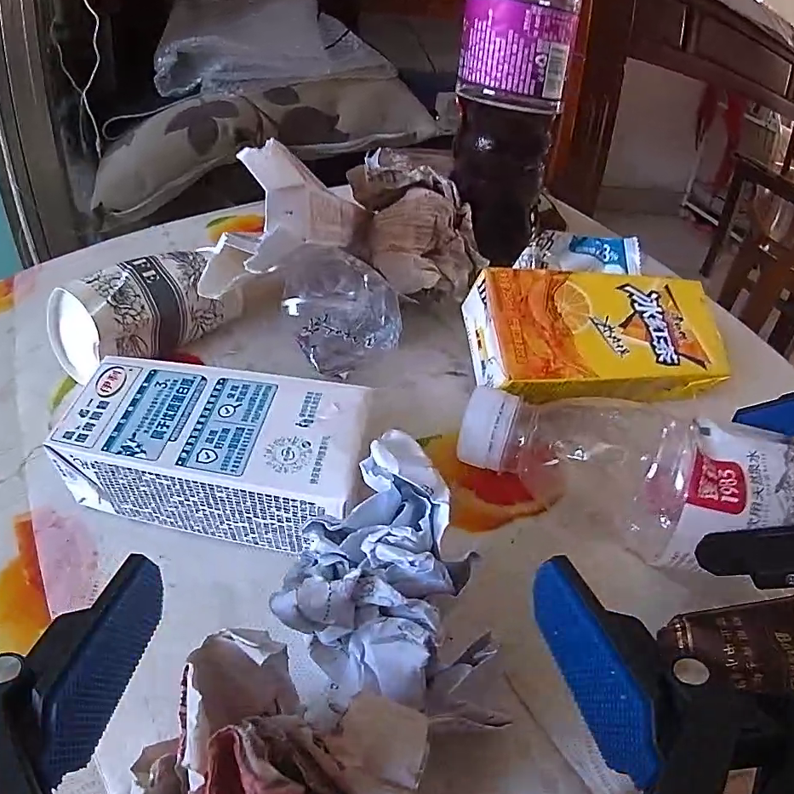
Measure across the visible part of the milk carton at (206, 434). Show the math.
Real span ~ 5.9 cm
Edge pixels: (190, 531), (217, 368)
Apparent span = sqrt((217 - 190)**2 + (531 - 368)**2) = 165 px
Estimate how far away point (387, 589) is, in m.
0.11
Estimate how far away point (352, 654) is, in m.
0.12
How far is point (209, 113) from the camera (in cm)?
57.7
